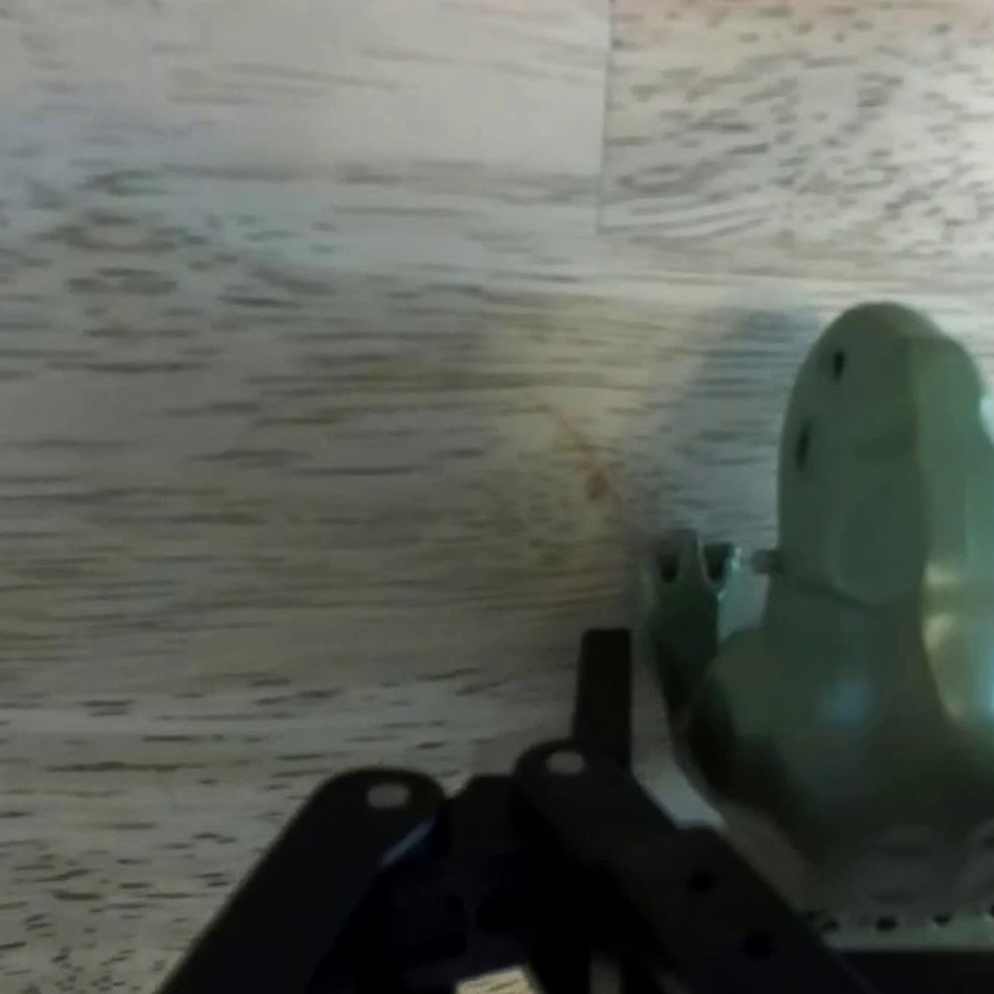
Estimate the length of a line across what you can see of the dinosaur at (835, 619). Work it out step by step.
Real size ≈ 7.4 cm
Edge pixels: (821, 334), (851, 923)
Apparent size = √((851 - 821)² + (923 - 334)²) = 590 px
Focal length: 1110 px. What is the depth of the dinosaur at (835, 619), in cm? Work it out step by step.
Depth = focal length × real size / apparent size = 1110 × 7.4 / 590 = 13.9 cm
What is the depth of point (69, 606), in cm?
14.7
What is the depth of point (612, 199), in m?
0.147
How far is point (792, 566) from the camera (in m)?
0.140
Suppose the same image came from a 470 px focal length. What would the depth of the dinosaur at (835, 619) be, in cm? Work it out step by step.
Depth = focal length × real size / apparent size = 470 × 7.4 / 590 = 5.9 cm
